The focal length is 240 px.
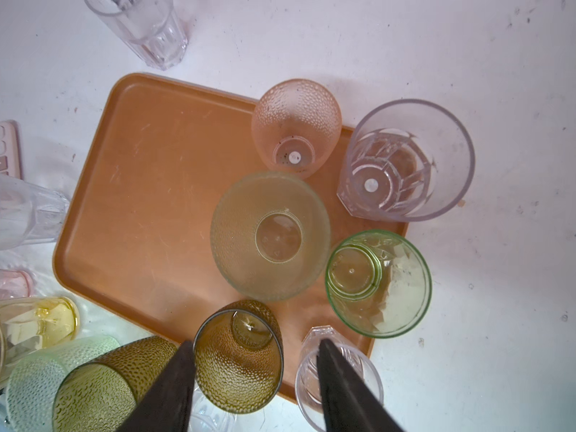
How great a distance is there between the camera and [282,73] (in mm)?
292

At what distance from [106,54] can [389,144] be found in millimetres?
379

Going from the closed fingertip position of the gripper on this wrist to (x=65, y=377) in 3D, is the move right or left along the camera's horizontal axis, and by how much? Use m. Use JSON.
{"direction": "left", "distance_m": 0.163}

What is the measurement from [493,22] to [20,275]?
62.0 centimetres

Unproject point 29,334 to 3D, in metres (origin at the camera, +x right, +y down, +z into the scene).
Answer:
(-0.260, 0.112, 0.207)

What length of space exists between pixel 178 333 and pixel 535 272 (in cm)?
36.4

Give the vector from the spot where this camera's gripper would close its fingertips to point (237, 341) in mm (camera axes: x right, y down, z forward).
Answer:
(-40, 77, 164)

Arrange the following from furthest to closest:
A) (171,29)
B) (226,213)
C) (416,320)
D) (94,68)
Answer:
(94,68) > (171,29) > (416,320) > (226,213)

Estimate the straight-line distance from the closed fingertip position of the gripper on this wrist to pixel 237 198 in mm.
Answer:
95

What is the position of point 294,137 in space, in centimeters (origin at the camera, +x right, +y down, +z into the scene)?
(0.5, -8.2, 27.4)

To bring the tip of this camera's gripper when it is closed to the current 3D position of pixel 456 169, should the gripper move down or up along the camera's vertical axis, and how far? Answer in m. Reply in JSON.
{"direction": "up", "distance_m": 0.082}

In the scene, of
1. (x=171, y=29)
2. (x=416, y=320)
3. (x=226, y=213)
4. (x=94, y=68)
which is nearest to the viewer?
(x=226, y=213)

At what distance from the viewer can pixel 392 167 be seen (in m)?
0.27

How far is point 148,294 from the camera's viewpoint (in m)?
0.27

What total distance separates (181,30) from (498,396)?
494mm

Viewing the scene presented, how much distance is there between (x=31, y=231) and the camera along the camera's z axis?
9.14 inches

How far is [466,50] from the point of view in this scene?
29.0 centimetres

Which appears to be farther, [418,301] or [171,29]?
[171,29]

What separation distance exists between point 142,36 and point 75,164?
7.12 inches

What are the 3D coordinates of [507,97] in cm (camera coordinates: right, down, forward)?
(22.0, -11.4, 28.4)

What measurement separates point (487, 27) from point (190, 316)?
43.7cm

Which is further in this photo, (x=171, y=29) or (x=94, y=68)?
(x=94, y=68)

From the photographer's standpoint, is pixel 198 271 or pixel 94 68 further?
pixel 94 68

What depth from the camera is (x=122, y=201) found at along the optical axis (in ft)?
0.91

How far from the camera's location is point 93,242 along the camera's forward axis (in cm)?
27.4

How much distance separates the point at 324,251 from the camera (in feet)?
0.51

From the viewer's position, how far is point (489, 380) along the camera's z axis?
0.26m
